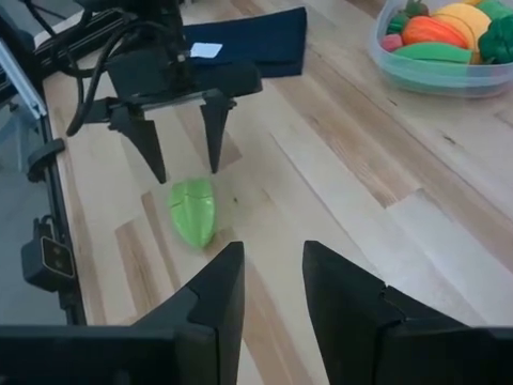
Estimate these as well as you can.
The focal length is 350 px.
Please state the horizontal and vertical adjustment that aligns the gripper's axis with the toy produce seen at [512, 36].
24.8 cm to the right, then 8.2 cm up
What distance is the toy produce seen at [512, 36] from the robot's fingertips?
37.5 cm
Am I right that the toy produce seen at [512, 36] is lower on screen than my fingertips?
no
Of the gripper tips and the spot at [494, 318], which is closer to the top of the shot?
the gripper tips
